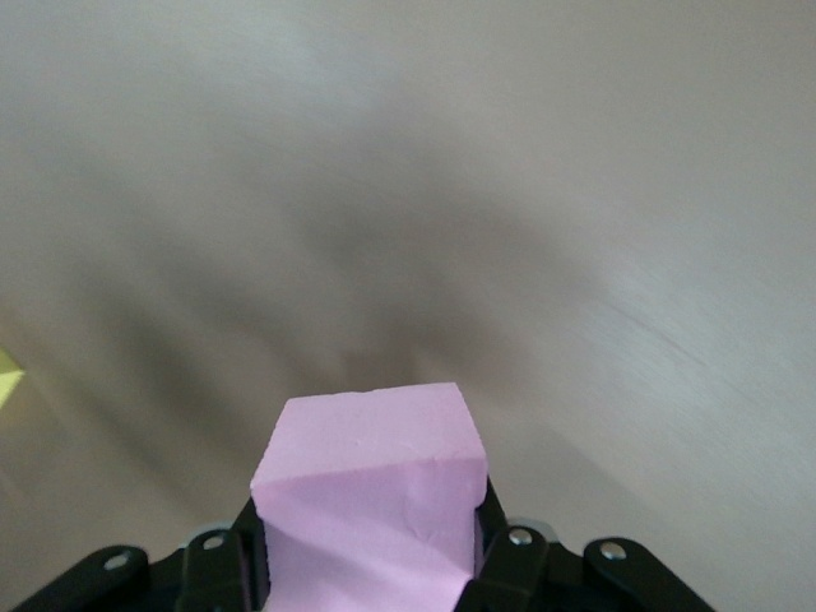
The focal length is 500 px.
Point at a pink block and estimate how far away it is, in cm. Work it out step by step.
Pixel: (370, 481)
Edges: (253, 497), (483, 497)
Span in the image = 483 - 253 = 230 px
True span ≈ 6.1 cm
Depth = focal length × true span / span in the image = 500 × 6.1 / 230 = 13.3 cm
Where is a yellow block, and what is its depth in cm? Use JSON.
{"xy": [9, 370], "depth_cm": 32.3}
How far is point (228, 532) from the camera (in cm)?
11.7
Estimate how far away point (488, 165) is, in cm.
24.4
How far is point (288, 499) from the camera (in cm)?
13.0
